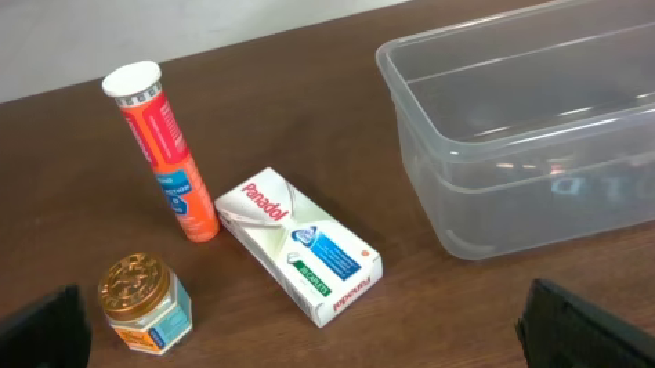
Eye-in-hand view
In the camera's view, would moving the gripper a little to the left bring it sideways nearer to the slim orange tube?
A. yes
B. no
A
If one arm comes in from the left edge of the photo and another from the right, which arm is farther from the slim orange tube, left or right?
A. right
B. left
A
